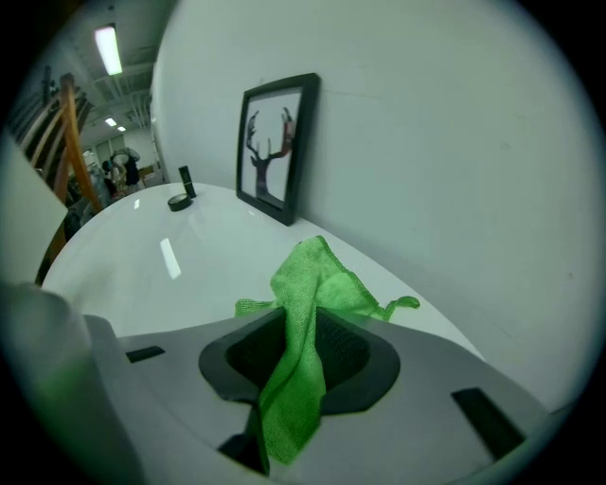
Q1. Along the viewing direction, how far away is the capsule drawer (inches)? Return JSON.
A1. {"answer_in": null}

Q2. Point [334, 346] or point [335, 152]: which one is nearer the camera? Return JSON.
A2. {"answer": "point [334, 346]"}

Q3. I need to know if the cloth is closer than 10 inches to the camera. Return JSON.
A3. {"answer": true}

Q4. Depth reading at point [241, 235] (inches)? Return JSON.
A4. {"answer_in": 6.9}

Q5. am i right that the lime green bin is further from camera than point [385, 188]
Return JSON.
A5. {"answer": null}

